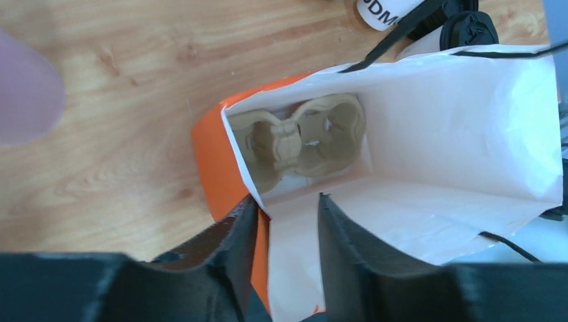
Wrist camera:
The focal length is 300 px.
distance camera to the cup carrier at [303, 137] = 38.9 cm.
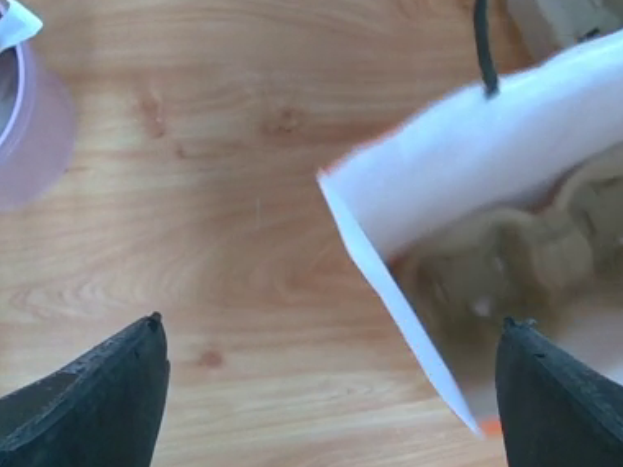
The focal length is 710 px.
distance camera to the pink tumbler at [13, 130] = 32.3 cm.
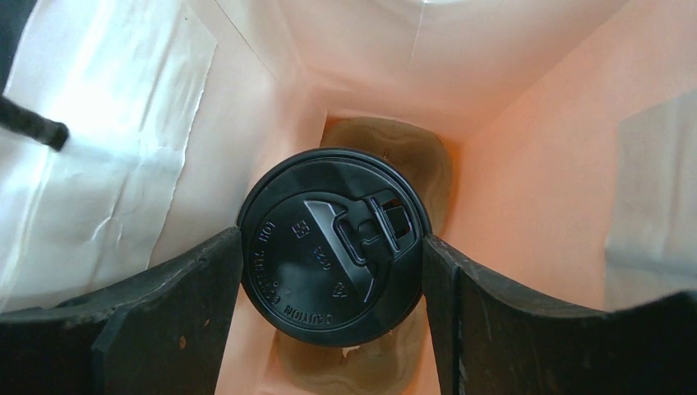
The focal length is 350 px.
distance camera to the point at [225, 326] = 12.6 cm.
